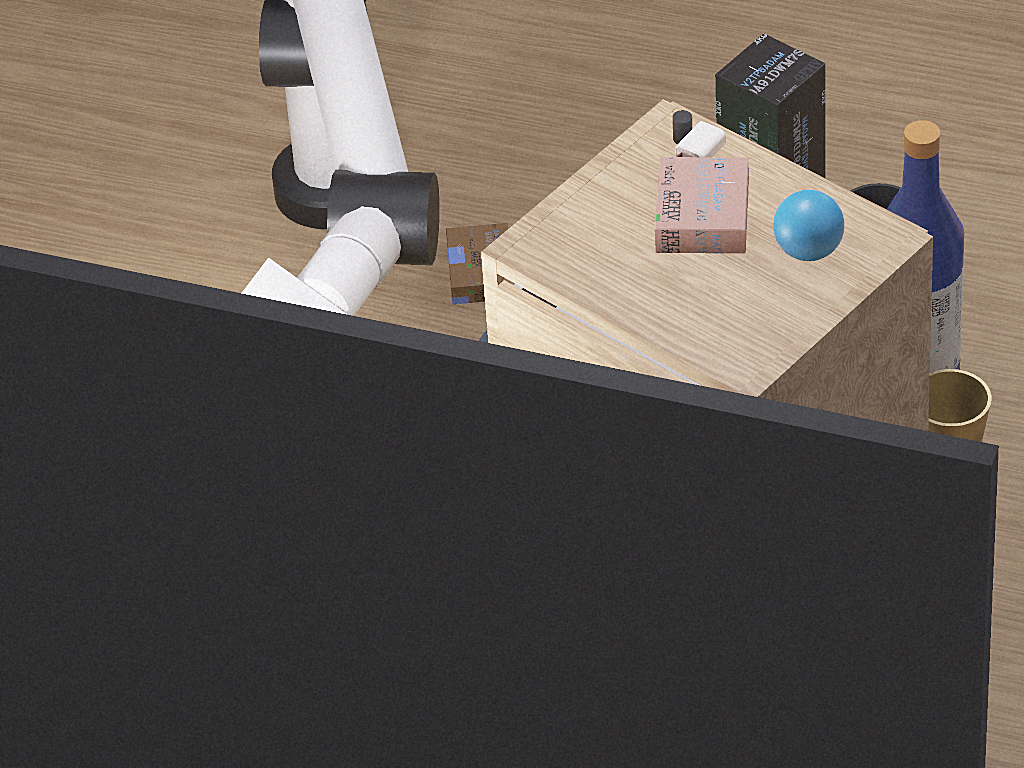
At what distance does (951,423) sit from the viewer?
11.944ft

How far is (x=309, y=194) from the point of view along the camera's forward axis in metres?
3.881

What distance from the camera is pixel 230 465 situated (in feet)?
10.193

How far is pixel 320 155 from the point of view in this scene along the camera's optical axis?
3.856 meters

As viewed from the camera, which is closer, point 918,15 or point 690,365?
point 690,365

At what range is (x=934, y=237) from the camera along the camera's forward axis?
3545 millimetres

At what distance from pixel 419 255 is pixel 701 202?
0.383 metres

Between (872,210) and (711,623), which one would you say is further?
(872,210)

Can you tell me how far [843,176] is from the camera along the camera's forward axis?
3.911 m

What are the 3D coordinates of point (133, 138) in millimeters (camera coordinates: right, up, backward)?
(-363, 236, -4003)

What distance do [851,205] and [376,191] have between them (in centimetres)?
47.5

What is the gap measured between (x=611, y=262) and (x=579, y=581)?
0.363 meters

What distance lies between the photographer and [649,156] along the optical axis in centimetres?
342.3

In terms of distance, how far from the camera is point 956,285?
11.783ft

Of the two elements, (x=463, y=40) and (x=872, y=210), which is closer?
(x=872, y=210)

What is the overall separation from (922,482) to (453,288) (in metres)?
0.999

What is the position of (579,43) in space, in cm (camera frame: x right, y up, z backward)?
(6.6, 33.2, -406.8)
